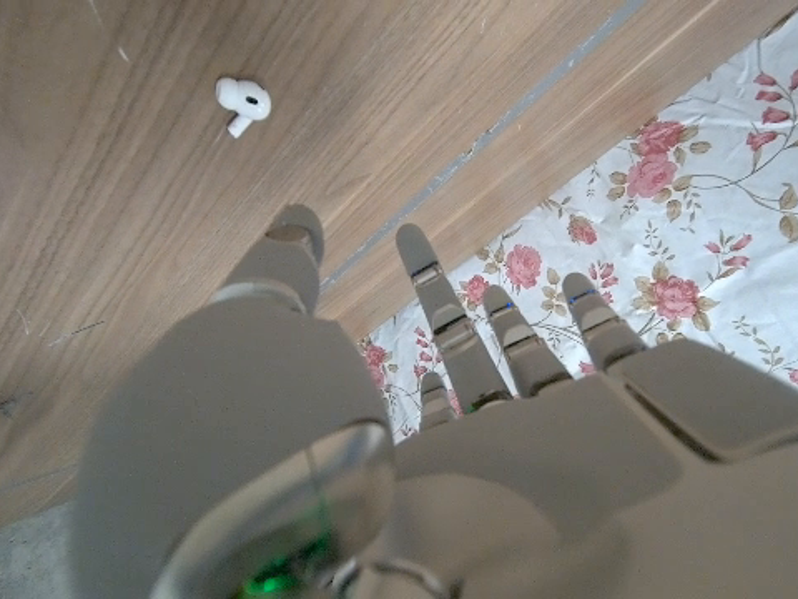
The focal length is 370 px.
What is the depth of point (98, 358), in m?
0.319
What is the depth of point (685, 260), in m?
0.495
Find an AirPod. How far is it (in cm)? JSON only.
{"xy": [240, 102], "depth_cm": 17.5}
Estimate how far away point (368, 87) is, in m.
0.220
